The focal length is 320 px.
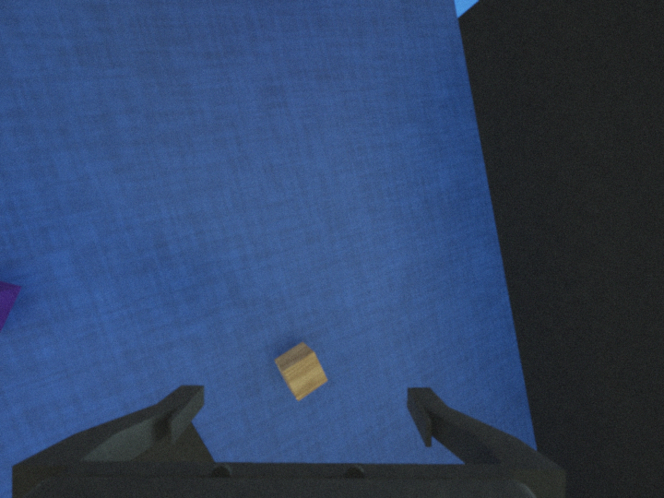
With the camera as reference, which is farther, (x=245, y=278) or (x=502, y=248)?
(x=502, y=248)

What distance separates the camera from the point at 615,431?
1.836 ft

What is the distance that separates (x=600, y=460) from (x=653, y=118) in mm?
594

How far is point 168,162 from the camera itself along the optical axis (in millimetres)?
234

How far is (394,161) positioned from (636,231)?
0.401m

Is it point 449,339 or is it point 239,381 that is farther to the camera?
point 449,339

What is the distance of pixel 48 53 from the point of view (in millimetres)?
205

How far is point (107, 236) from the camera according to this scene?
0.219 metres

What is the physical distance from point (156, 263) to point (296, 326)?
119mm

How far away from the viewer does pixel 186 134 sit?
0.782 feet

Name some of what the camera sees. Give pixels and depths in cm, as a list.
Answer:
- cube (301, 370): 24.9 cm

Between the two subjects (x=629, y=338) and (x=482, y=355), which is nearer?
(x=482, y=355)

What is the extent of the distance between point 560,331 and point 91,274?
2.330ft

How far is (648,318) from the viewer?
473 mm

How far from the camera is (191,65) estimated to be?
239 millimetres

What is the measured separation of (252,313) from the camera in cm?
26.0

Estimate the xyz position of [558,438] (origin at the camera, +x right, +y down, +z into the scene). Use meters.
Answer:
(0.466, 0.390, 0.666)

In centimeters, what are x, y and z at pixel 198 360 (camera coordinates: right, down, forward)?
(-10.1, 8.4, 24.4)
